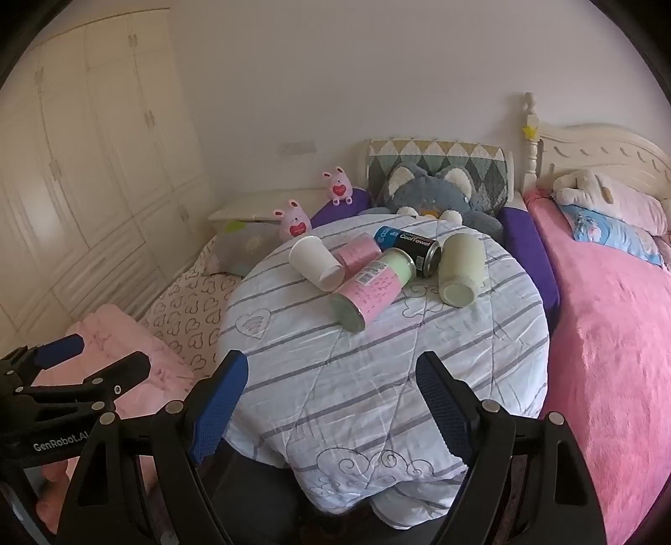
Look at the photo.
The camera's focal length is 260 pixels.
The distance from the camera to pixel <152, 138> is 131.5 centimetres.
Of pixel <287, 392> and pixel <305, 464>, the lower depth value goes to pixel <305, 464>.
Comparing pixel <351, 416> with pixel <432, 138>, the object at greater depth is pixel <432, 138>.
Between pixel <435, 169> and pixel <511, 224>, the one that lies farther from the camera is pixel <435, 169>.
The straight-line distance between pixel <432, 138> and pixel <351, 416> is 127.2 centimetres.
